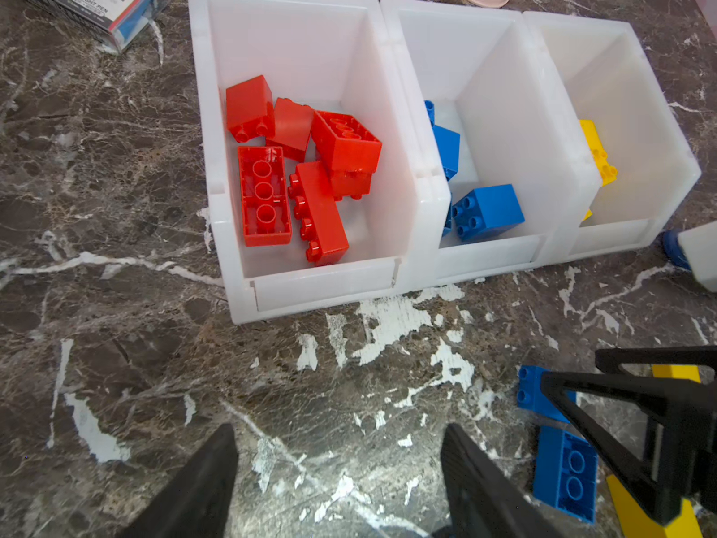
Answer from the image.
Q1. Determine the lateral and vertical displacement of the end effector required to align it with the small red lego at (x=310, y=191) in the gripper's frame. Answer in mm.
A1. The gripper should go 16 mm left and 39 mm up.

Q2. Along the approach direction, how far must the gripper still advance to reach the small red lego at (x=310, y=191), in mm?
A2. Approx. 146 mm.

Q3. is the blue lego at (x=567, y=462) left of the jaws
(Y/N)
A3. N

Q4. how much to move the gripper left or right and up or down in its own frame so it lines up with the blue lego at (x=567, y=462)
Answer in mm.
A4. The sideways and vertical offset from the gripper's axis to the blue lego at (x=567, y=462) is 165 mm right and 123 mm down.

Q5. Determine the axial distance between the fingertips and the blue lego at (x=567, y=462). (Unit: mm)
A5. 70 mm along the approach axis.

